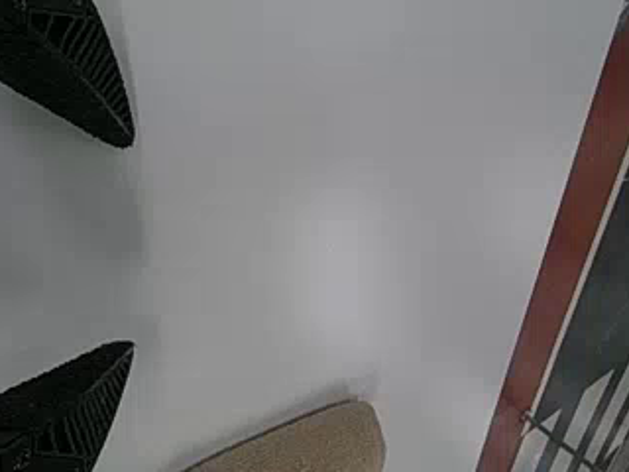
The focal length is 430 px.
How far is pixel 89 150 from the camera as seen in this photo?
16.2 centimetres

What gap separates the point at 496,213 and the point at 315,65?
21.1 cm

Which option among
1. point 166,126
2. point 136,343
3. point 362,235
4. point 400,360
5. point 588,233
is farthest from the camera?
point 588,233

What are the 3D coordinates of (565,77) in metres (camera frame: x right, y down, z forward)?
(0.189, -0.119, 0.323)

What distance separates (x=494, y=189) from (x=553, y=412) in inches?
150.17

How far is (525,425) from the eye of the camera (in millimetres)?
3205

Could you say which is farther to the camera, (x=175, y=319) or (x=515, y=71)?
(x=515, y=71)

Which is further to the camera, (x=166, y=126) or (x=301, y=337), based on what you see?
(x=301, y=337)

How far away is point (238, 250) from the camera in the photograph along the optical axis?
8.64 inches

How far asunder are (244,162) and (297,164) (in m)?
0.030

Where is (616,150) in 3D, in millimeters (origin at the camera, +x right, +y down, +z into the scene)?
(1634, -464, 2331)

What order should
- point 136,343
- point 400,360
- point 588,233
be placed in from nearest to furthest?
point 136,343
point 400,360
point 588,233

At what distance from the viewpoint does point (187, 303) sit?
21.5cm

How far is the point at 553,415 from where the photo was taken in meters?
3.444

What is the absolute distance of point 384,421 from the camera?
37.6 cm

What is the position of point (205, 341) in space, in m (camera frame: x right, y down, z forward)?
(-0.060, 0.057, 0.230)

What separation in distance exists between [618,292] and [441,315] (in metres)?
3.573

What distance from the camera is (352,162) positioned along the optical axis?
0.238m

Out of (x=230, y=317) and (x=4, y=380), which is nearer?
(x=4, y=380)

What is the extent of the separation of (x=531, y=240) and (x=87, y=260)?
0.368m

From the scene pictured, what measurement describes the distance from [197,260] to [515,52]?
0.791ft

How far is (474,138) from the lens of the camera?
0.950 feet

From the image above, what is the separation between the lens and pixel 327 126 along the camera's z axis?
0.721 feet
